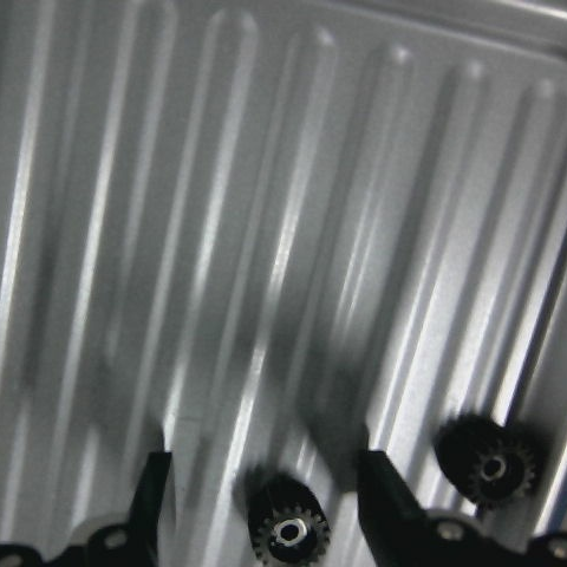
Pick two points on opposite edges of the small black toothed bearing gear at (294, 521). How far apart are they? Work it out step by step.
Real size ~ 2.1 cm
Edge pixels: (248, 521), (326, 521)
Size in the image = 326 - 248 = 78 px
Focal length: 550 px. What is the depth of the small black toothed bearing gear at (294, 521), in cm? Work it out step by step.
Distance from the camera = focal length * real size / size in the image = 550 * 2.1 / 78 = 14.8 cm
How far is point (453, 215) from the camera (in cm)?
14.4
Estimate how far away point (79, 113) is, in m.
0.139
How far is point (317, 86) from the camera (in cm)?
13.8
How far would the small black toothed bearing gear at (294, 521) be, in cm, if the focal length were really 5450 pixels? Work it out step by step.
Distance from the camera = focal length * real size / size in the image = 5450 * 2.1 / 78 = 146.7 cm
